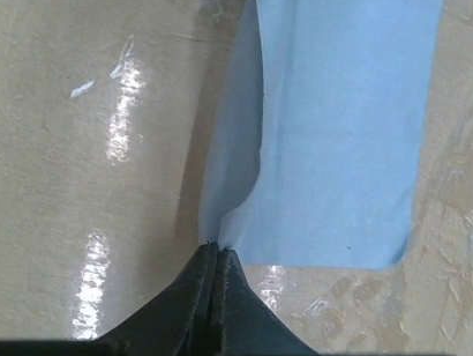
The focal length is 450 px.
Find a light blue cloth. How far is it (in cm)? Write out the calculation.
Pixel: (310, 175)
Edge pixels: (228, 73), (424, 102)
Size in the image = sqrt((424 - 228)^2 + (102 - 73)^2) = 198 px
Actual size ≈ 8.3 cm
Distance = focal length * actual size / size in the image = 450 * 8.3 / 198 = 18.9 cm
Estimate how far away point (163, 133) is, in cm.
17.3
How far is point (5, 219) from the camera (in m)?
0.168
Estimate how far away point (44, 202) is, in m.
0.169
